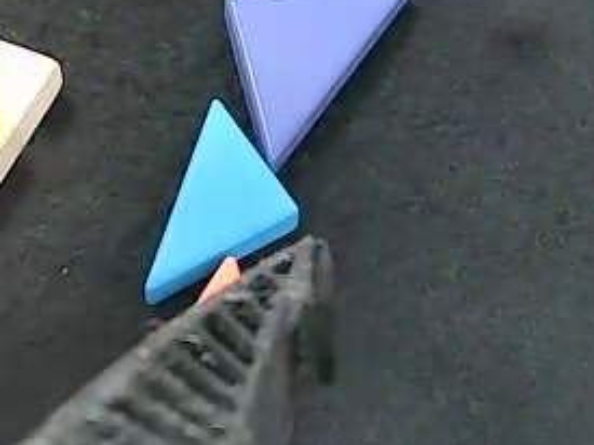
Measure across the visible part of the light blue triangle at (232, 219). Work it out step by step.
Actual span ~ 2.2 cm
Endpoints: (176, 199), (282, 238)
Span in the image = sqrt((282 - 176)**2 + (238 - 199)**2) = 113 px
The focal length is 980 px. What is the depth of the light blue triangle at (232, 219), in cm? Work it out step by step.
Depth = focal length * actual span / span in the image = 980 * 2.2 / 113 = 19.1 cm
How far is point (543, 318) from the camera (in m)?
0.199
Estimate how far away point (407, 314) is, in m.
0.195
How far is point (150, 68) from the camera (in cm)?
21.8
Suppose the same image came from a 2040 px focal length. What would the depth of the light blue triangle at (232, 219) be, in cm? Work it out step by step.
Depth = focal length * actual span / span in the image = 2040 * 2.2 / 113 = 39.7 cm
